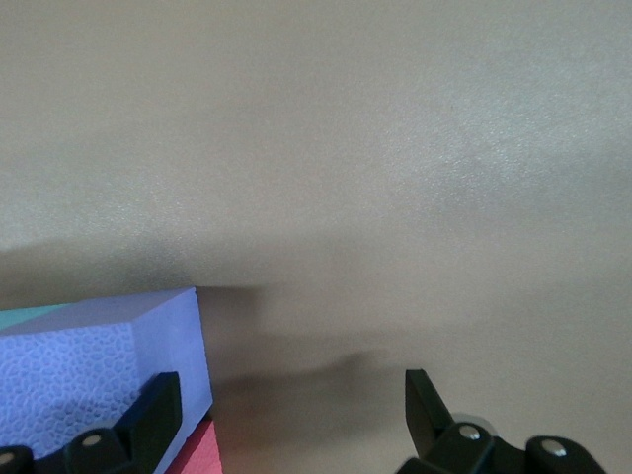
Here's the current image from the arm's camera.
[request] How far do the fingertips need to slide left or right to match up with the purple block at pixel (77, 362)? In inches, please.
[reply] 2.9 in to the left or so.
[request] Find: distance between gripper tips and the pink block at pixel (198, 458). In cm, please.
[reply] About 5.9 cm from the pink block at pixel (198, 458).
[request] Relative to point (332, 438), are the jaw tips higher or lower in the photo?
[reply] The jaw tips are higher in the photo.
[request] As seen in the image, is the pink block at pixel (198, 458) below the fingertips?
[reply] Yes.
